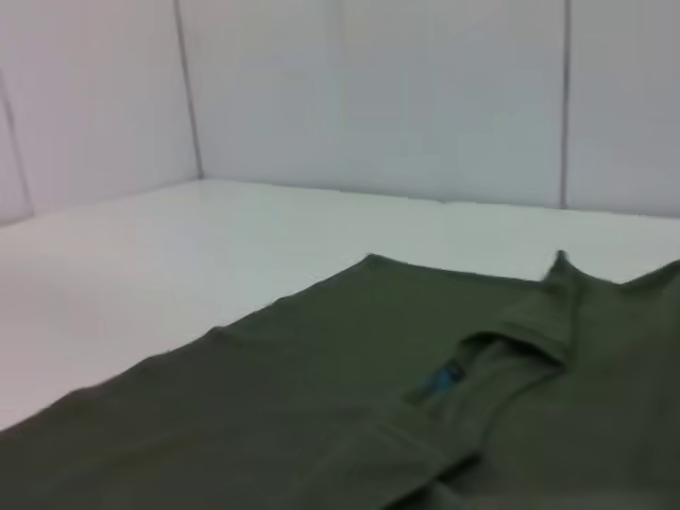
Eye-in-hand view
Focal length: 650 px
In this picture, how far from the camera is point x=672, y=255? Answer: 28.1 inches
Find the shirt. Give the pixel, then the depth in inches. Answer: x=319, y=371, 19.7 inches
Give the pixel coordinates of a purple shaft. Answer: no purple shaft in this image
